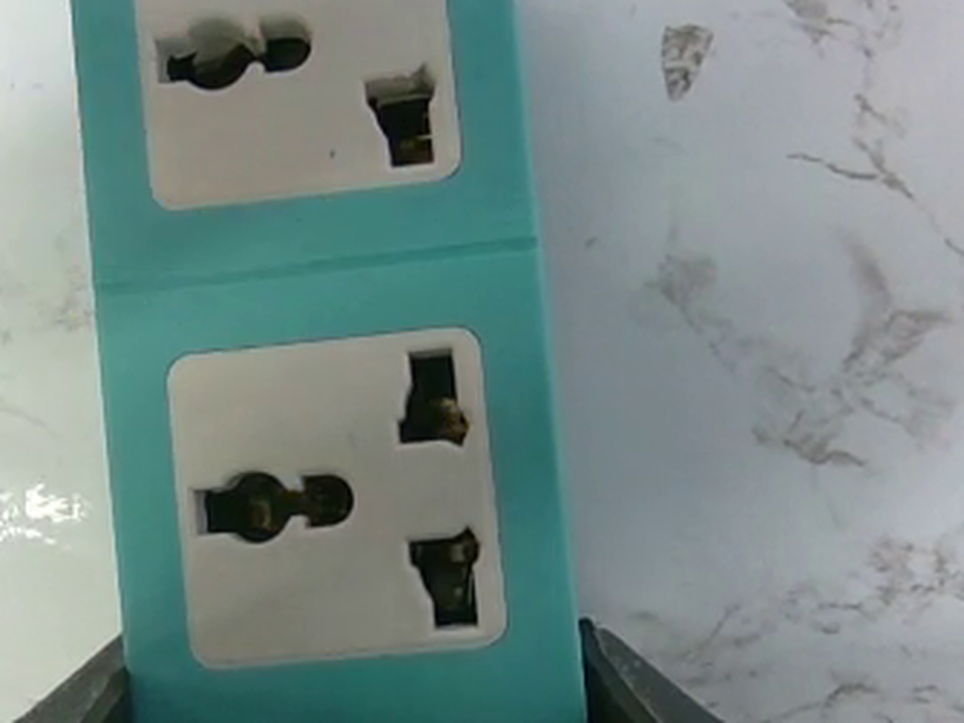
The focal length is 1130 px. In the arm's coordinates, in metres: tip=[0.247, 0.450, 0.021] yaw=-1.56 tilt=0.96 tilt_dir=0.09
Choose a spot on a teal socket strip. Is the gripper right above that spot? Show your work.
Teal socket strip: pixel (332, 643)
Where the gripper would land: (374, 658)
Gap right in the picture ≈ -0.001 m
Gap up in the picture ≈ 0.003 m
Picture right, in the arm's axes = (cos(yaw), sin(yaw)) = (cos(-1.56), sin(-1.56)) = (0.011, -1.000)
Picture up, in the arm's axes = (-sin(yaw), cos(yaw)) = (1.000, 0.011)
Move = gap right · picture right + gap up · picture up = -0.001 · (0.011, -1.000) + 0.003 · (1.000, 0.011) = (0.003, 0.001) m
Goal = tip + move = (0.247, 0.450) + (0.003, 0.001) = (0.250, 0.451) m
Length of the move = √(0.003² + 0.001²) = 0.003 m
Lined up (within 0.02 m)? 0.003 < 0.02, so yes
